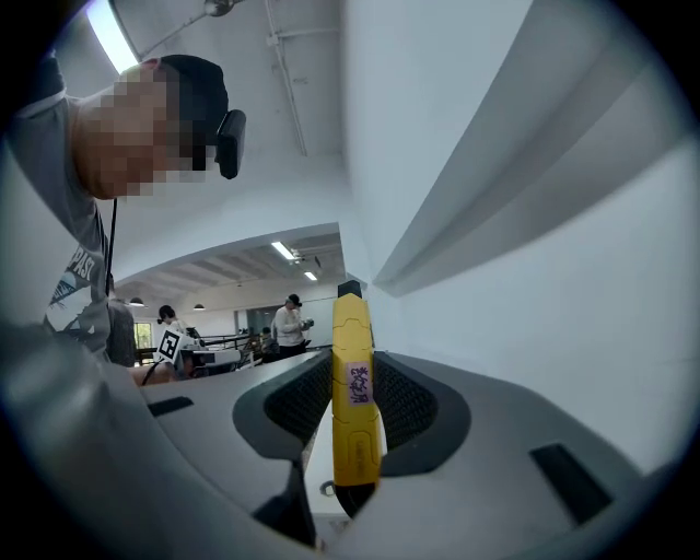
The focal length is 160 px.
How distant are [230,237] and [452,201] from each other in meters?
1.91

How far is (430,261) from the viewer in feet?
2.17

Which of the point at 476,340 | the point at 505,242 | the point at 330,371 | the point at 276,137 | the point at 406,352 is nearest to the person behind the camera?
the point at 330,371

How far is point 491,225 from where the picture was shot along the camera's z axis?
310mm

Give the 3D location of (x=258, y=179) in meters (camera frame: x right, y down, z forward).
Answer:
(-1.110, -1.120, 1.635)

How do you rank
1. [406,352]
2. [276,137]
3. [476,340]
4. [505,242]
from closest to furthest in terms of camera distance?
[505,242] → [476,340] → [406,352] → [276,137]

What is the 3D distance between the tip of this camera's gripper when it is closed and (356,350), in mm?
9

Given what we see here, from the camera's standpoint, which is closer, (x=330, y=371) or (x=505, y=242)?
(x=330, y=371)

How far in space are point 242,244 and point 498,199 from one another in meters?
1.98

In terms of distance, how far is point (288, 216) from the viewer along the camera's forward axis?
1527 millimetres

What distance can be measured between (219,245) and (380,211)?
5.596ft

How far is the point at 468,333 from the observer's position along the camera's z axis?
0.46 meters

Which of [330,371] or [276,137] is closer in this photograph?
[330,371]

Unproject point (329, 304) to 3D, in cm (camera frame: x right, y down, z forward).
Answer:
(-86.9, 105.5, 596.3)

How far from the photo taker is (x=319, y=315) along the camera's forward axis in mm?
5888

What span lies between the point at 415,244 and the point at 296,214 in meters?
1.30

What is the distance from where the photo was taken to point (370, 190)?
826 millimetres

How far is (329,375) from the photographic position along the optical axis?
10.0cm

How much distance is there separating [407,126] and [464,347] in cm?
67.9

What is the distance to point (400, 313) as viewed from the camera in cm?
120.4

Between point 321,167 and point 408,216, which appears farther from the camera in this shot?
point 321,167

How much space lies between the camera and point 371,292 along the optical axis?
4.217ft

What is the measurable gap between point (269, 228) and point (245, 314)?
558.8cm

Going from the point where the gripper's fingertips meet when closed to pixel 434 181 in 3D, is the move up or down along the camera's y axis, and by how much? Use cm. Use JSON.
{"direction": "up", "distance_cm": 23.5}

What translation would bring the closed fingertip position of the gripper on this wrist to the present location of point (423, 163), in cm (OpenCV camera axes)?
(15.3, -28.8, 18.8)

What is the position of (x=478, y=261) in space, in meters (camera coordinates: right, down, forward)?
(0.331, -0.036, 0.381)

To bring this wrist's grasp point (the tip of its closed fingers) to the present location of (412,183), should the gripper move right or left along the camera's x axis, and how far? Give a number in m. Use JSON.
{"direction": "right", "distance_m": 0.152}
